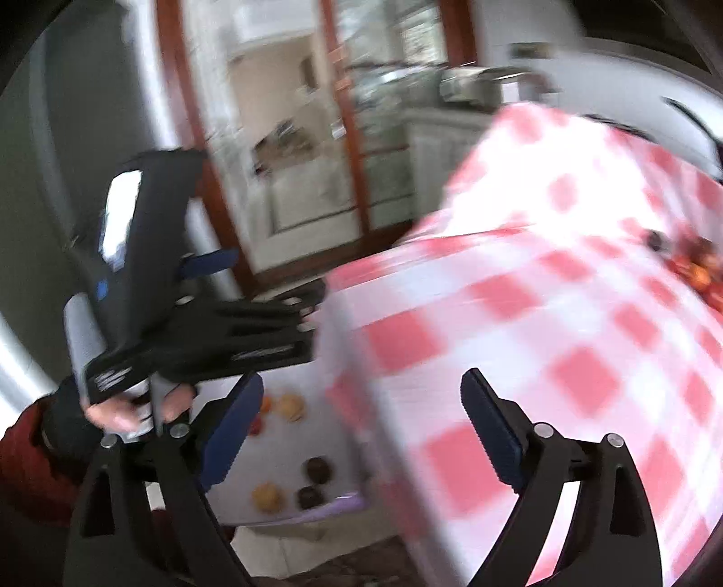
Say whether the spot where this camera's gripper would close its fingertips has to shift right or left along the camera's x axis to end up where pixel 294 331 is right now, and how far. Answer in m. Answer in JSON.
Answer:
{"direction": "left", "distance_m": 0.038}

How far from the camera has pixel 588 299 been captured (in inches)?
8.91

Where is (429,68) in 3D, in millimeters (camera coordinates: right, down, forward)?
(369, -1288, 1125)

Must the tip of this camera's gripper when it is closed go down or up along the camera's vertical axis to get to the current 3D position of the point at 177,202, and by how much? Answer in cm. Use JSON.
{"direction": "up", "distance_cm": 7.6}

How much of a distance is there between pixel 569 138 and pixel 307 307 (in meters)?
0.44

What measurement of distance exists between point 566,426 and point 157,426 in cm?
25.2

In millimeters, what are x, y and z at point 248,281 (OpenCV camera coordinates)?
(-657, -99, 1493)

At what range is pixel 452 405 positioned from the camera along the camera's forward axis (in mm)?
179

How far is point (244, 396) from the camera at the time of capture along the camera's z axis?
92mm

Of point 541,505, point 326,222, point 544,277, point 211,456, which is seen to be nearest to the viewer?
point 541,505

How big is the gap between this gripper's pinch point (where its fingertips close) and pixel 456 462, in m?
0.09

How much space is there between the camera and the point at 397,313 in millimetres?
259

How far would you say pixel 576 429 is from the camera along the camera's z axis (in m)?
0.14

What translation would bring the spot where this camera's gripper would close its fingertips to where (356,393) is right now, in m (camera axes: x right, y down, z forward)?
(-0.008, 0.052, 0.123)

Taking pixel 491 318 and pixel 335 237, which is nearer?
pixel 491 318

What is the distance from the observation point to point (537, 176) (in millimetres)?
300

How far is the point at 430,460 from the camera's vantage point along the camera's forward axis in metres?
0.15

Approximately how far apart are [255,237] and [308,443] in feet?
6.80

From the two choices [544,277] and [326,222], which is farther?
[326,222]

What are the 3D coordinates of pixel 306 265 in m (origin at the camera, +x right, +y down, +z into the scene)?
(-0.344, -0.204, 1.653)

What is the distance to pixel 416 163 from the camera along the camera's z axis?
1.25m

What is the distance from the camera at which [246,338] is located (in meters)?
0.13

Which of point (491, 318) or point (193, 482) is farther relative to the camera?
point (491, 318)

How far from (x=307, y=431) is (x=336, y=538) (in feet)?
0.59

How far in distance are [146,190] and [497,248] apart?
1.137 feet

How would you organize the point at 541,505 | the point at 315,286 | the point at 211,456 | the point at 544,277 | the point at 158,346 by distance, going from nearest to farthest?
the point at 541,505 < the point at 211,456 < the point at 158,346 < the point at 315,286 < the point at 544,277

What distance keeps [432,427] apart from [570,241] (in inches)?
13.01
